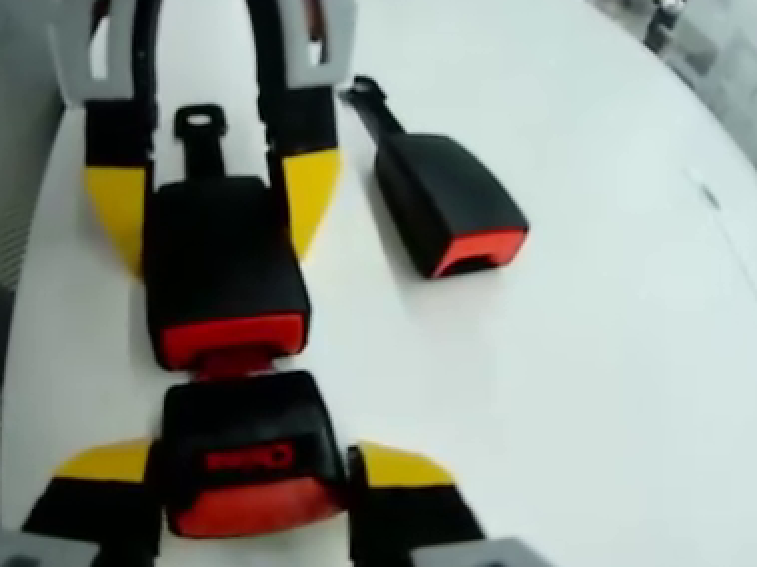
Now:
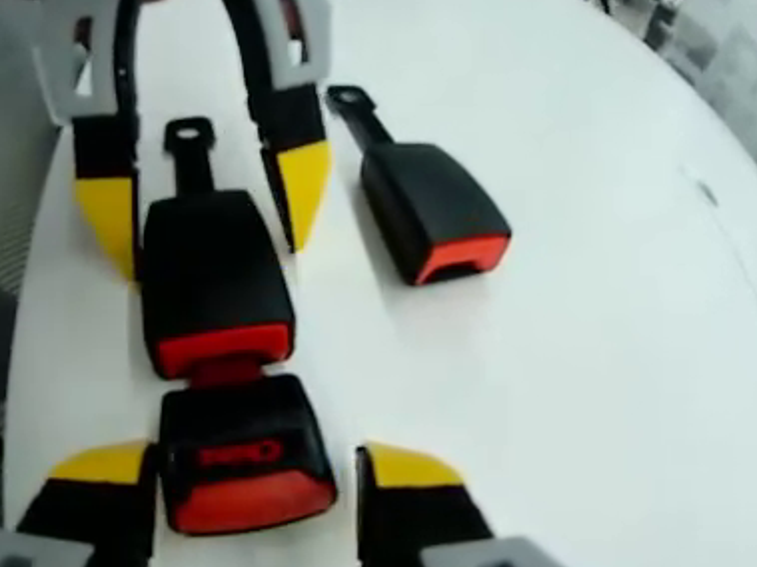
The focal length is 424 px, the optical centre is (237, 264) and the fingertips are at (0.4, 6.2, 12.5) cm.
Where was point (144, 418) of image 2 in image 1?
[146, 413]
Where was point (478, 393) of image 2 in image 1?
[493, 391]
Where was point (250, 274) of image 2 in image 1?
[262, 262]
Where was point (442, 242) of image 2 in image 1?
[461, 234]
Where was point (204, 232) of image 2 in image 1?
[214, 218]
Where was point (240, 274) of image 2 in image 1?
[251, 262]
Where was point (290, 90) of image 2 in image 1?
[305, 90]
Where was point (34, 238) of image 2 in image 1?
[33, 229]
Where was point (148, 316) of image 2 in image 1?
[153, 306]
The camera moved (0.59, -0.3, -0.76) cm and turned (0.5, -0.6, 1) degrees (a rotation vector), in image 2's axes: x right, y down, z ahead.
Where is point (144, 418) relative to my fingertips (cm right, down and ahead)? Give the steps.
Match in image 1: (146, 413)
Lens distortion: too large to triangulate
Depth ≈ 14.3 cm
Right of the camera ≈ -3.3 cm
Down from the camera ≈ 5.5 cm
From the fingertips = (right, down, depth) - fingertips = (-3.3, 5.5, 14.3) - (0.4, 6.2, 12.5) = (-3.7, -0.7, 1.8) cm
Between the fingers? no
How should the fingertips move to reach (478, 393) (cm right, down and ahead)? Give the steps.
Match in image 1: (493, 391)
Lens distortion: too large to triangulate
Depth ≈ 14.4 cm
Right of the camera ≈ 9.7 cm
Down from the camera ≈ 5.2 cm
From the fingertips = (right, down, depth) - fingertips = (9.7, 5.2, 14.4) - (0.4, 6.2, 12.5) = (9.3, -1.0, 1.9) cm
Between the fingers? no
